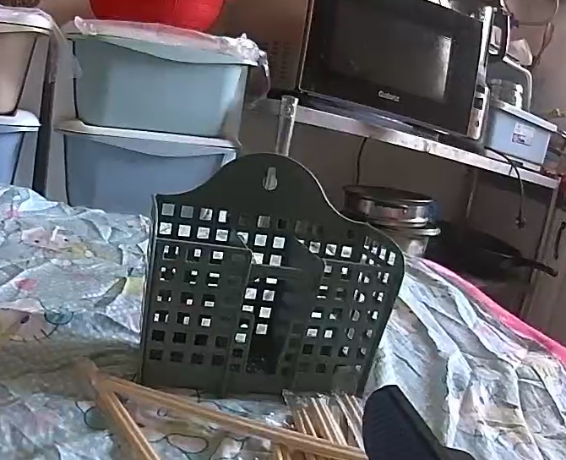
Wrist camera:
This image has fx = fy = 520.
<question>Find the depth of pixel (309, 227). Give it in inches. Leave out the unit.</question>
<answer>16.3</answer>
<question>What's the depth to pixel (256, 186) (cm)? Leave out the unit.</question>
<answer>39.6</answer>
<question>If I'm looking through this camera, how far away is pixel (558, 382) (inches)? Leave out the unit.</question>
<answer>18.7</answer>
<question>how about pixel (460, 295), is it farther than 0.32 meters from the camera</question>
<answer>yes</answer>
